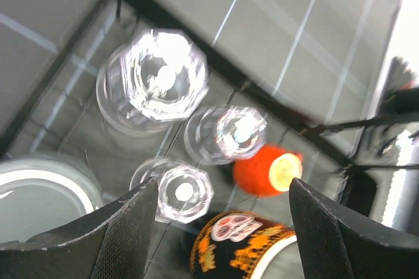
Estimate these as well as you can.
how much do we shift the wrist sideways to center the fingers on the grey-green cup located at <39, 201>
Round it. Write numbers in words.

eleven centimetres left

Camera distance of the grey-green cup located at <39, 201>? Round it. Write numbers in words.

seventeen centimetres

